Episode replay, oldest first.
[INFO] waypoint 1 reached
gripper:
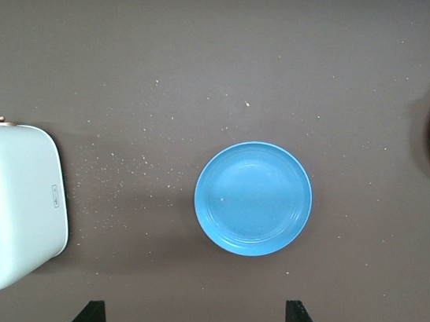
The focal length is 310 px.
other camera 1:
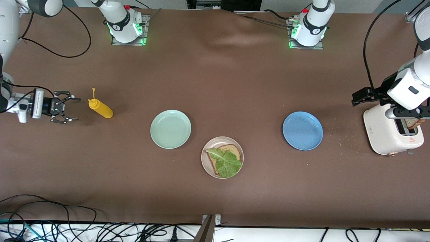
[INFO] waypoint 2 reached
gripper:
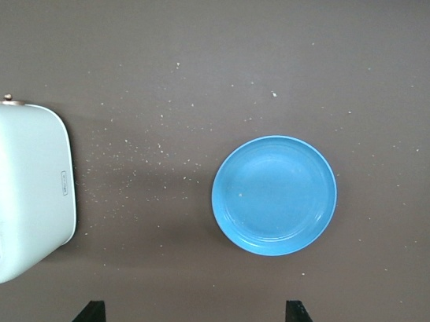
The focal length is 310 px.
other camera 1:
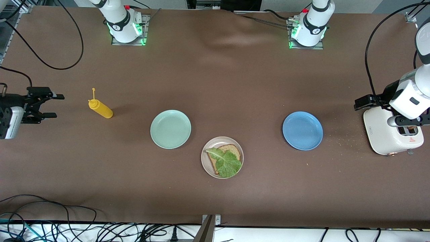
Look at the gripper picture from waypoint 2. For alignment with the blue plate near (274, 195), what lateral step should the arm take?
Right: 10.5 cm.
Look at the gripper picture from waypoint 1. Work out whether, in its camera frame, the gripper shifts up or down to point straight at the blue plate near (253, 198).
Up.
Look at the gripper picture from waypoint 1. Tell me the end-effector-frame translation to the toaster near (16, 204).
Left: 25.2 cm, up: 2.5 cm, forward: 23.6 cm.
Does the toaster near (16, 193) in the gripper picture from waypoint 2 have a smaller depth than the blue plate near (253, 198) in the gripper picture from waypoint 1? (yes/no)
Yes.
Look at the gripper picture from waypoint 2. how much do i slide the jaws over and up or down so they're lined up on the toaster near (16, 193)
Left: 22.5 cm, up: 4.3 cm.
